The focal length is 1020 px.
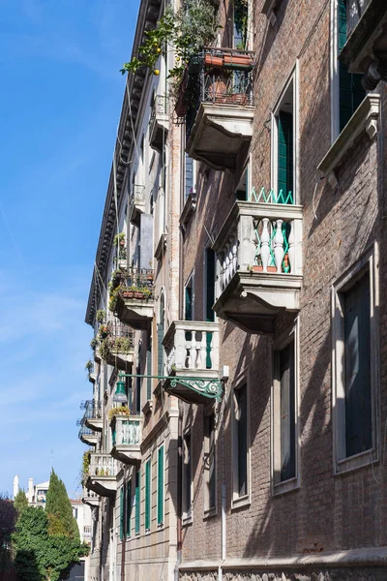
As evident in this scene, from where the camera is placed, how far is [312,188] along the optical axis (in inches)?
485

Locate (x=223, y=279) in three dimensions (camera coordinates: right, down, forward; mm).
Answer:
(413, -151, 13805)

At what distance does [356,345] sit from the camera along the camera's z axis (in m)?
10.5

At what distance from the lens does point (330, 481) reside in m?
11.0

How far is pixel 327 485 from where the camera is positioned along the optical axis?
11055mm

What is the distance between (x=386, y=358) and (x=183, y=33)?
10139mm

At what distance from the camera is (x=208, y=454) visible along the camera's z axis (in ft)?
62.6

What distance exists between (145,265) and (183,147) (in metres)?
6.34

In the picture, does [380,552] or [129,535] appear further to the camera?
[129,535]

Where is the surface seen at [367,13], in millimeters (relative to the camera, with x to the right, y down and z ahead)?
(1138, -1816, 6668)

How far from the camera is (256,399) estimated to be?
1479cm

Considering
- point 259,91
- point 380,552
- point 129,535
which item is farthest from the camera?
point 129,535

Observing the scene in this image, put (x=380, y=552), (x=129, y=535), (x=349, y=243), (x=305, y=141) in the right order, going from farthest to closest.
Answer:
(x=129, y=535), (x=305, y=141), (x=349, y=243), (x=380, y=552)

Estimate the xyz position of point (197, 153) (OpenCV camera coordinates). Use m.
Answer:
(0.07, -2.27, 16.89)

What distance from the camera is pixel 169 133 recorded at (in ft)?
84.9

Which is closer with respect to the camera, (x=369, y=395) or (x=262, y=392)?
(x=369, y=395)

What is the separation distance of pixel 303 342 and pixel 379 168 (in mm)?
3145

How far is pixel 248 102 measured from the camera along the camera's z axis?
1605 centimetres

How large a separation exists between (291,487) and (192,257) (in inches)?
398

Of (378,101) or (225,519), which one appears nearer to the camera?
(378,101)

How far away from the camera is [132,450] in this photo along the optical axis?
1205 inches

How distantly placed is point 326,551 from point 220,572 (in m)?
5.86

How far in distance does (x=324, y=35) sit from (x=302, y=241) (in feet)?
8.19
